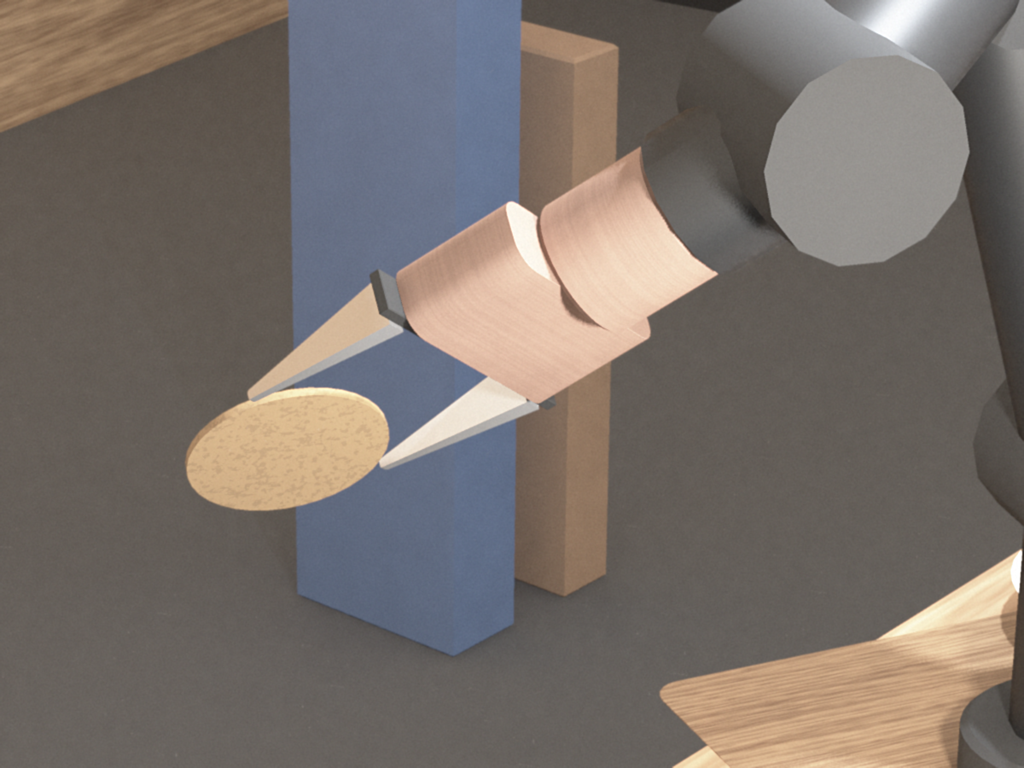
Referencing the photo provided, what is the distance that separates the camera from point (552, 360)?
1.537 meters

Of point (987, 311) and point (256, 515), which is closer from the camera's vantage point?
point (256, 515)

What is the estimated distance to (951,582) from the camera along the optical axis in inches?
143.53

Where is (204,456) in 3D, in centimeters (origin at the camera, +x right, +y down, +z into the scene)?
(-14.3, 3.4, 156.8)

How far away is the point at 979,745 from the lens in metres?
1.770

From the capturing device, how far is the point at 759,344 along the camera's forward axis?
4264 mm

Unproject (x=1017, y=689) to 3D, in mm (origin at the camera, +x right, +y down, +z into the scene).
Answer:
(266, 161, 1771)

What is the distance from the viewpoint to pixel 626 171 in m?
1.478

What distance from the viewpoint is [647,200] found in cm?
146.6

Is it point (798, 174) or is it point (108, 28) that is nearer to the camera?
point (798, 174)

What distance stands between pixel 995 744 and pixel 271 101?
3.485m

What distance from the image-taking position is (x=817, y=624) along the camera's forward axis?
139.80 inches

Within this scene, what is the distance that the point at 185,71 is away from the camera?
5.273 m

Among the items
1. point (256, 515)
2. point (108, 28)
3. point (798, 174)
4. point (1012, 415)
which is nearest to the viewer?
point (798, 174)

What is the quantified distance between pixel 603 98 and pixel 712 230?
77.61 inches

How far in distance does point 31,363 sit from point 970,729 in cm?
254.9

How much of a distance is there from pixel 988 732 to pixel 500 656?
5.638 ft
